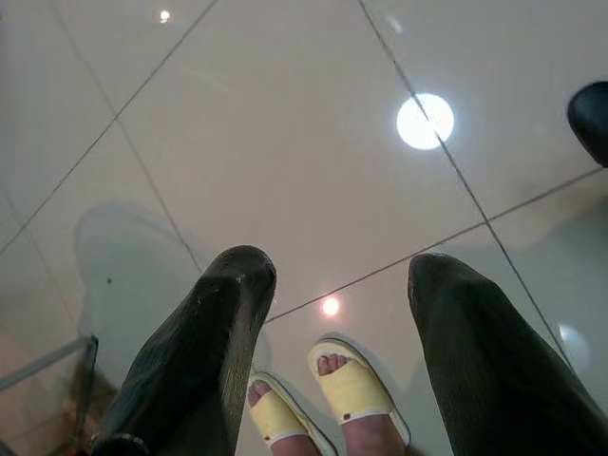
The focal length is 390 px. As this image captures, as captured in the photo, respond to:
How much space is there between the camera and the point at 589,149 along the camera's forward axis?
1.609ft

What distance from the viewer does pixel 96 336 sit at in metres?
1.151

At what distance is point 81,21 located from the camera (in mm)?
876

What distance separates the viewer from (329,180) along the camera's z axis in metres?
0.675

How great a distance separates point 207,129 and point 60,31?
0.482 meters

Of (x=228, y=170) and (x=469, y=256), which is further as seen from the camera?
(x=228, y=170)

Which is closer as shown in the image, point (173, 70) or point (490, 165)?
point (490, 165)

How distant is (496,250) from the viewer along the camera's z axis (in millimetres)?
576

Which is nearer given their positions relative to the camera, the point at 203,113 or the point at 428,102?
the point at 428,102

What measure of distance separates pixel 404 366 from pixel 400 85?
18.34 inches

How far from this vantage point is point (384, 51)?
59.5 cm

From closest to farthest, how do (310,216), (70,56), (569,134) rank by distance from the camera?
(569,134), (310,216), (70,56)

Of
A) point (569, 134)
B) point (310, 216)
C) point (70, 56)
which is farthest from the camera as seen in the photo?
point (70, 56)

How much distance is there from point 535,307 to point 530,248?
0.090 metres

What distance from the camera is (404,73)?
23.18 inches

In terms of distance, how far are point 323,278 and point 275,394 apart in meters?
0.312

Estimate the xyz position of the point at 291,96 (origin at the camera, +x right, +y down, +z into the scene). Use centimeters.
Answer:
(-2.9, -23.2, 68.4)

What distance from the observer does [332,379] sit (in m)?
0.720

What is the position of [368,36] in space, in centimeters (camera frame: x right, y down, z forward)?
(9.5, -29.8, 60.1)

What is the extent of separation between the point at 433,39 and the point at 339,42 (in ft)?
0.486

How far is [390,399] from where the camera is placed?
28.28 inches

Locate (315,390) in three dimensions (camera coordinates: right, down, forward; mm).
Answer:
(17, 336, 794)
